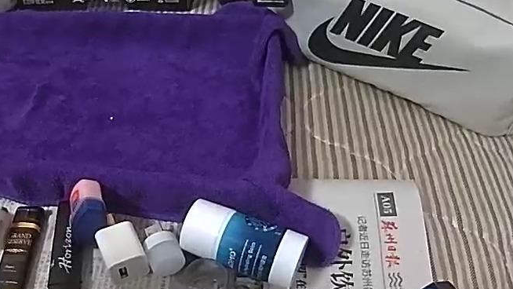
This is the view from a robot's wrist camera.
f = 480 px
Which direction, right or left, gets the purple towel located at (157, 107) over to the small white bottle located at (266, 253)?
Right.
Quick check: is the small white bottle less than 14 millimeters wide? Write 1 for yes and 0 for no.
0
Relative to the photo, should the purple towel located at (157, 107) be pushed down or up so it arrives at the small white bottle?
Down.
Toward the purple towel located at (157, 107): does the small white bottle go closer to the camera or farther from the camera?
Farther.
